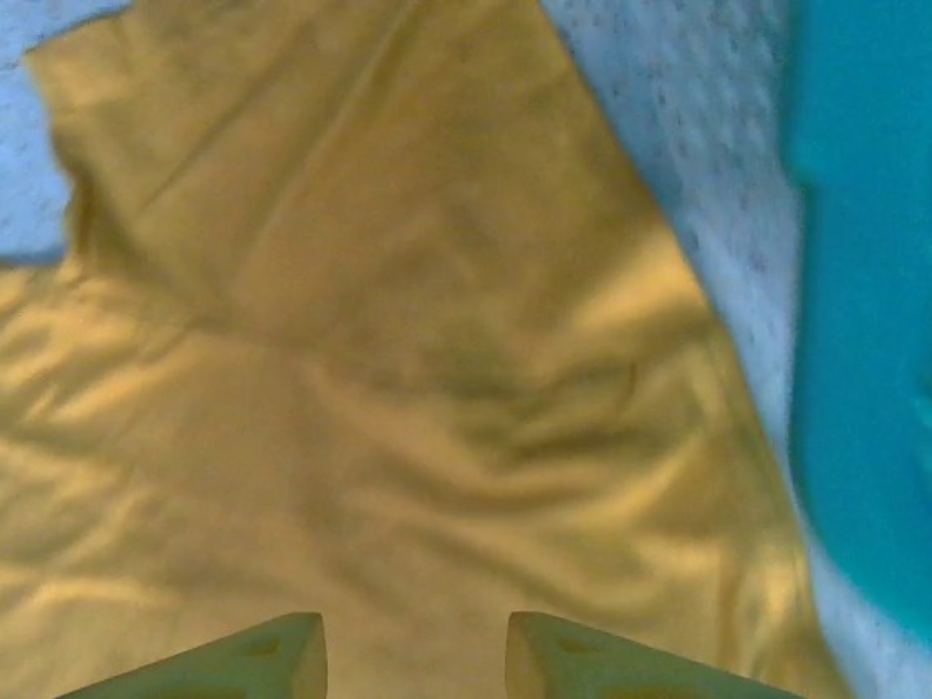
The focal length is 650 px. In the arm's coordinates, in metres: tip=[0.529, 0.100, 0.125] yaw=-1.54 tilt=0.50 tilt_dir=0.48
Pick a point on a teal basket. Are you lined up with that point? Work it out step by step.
Teal basket: at (859, 70)
Spot straight below the gripper: (493, 515)
Gap right in the image ≈ 0.094 m
Gap up in the image ≈ 0.116 m
Image right, in the arm's axes = (cos(yaw), sin(yaw)) = (cos(-1.54), sin(-1.54)) = (0.031, -1.000)
Image up, in the arm's axes = (-sin(yaw), cos(yaw)) = (1.000, 0.031)
Move = gap right × image right + gap up × image up = 0.094 × (0.031, -1.000) + 0.116 × (1.000, 0.031) = (0.119, -0.090) m
Target = tip + move = (0.529, 0.100) + (0.119, -0.090) = (0.648, 0.010) m
Distance to move = √(0.119² + (-0.090)²) = 0.149 m
Lined up (within 0.02 m)? 0.149 ≥ 0.02, so no
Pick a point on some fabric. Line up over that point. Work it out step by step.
Fabric: at (374, 356)
Spot straight below the gripper: (493, 515)
Gap right in the image ≈ -0.037 m
Gap up in the image ≈ 0.047 m
Image right, in the arm's axes = (cos(yaw), sin(yaw)) = (cos(-1.54), sin(-1.54)) = (0.031, -1.000)
Image up, in the arm's axes = (-sin(yaw), cos(yaw)) = (1.000, 0.031)
Move = gap right × image right + gap up × image up = -0.037 × (0.031, -1.000) + 0.047 × (1.000, 0.031) = (0.046, 0.038) m
Target = tip + move = (0.529, 0.100) + (0.046, 0.038) = (0.575, 0.138) m
Distance to move = √(0.046² + 0.038²) = 0.060 m
Already lined up (within 0.02 m)? 0.060 ≥ 0.02, so no
